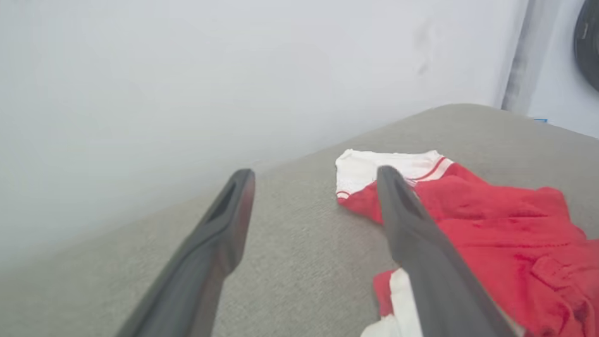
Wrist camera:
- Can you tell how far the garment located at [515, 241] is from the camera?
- ~190 mm
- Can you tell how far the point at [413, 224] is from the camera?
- ~78 mm
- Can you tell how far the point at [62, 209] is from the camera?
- ~482 mm
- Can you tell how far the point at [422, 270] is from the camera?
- ~70 mm
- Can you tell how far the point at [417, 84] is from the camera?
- ~794 mm
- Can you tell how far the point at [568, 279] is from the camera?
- ~168 mm
